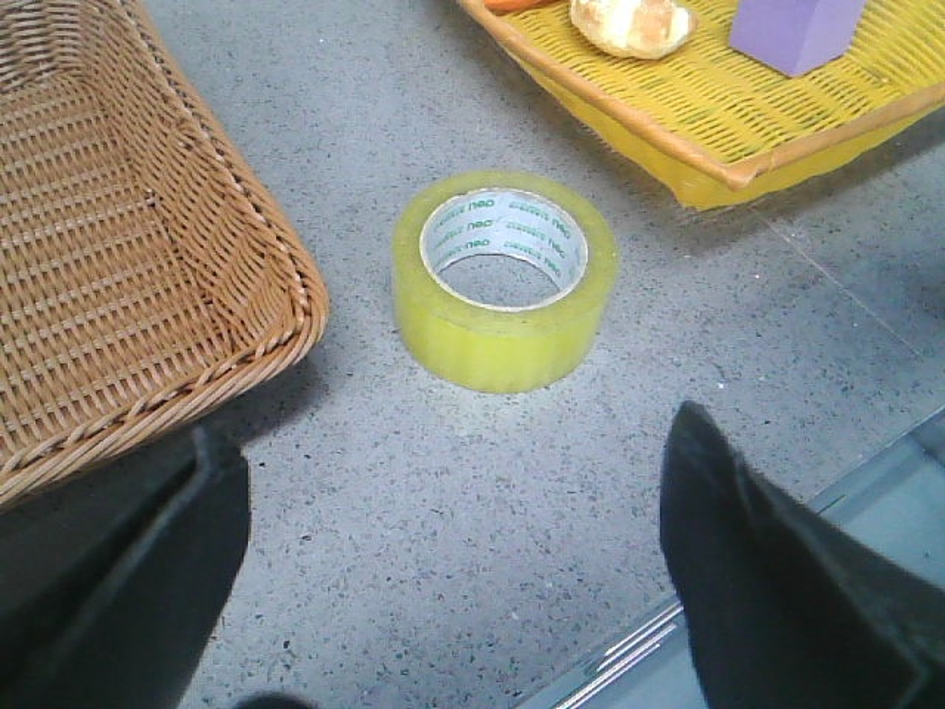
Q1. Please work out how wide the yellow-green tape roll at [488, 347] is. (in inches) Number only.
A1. 4.1

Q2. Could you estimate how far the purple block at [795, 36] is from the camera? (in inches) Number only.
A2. 19.3

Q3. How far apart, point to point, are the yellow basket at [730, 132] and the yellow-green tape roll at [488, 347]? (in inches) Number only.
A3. 9.8

